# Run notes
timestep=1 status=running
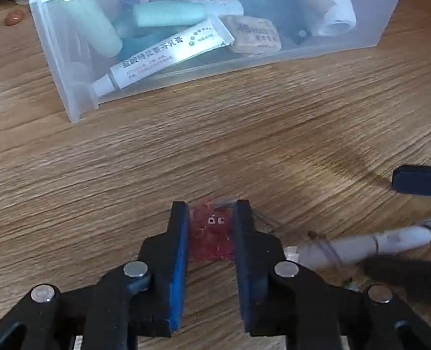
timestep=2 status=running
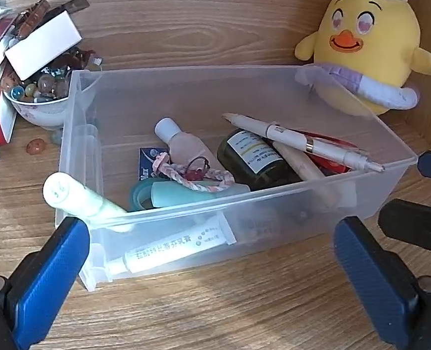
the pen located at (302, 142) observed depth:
214 mm
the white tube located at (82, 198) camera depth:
129 mm
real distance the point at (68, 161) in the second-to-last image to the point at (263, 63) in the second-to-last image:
138 mm
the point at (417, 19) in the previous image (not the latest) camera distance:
281 mm
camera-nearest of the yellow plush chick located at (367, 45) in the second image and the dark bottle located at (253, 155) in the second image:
the dark bottle
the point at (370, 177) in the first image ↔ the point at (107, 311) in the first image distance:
146 mm
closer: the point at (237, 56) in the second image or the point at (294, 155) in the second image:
the point at (294, 155) in the second image
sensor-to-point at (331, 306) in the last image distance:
196 mm
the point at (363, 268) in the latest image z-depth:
87 mm
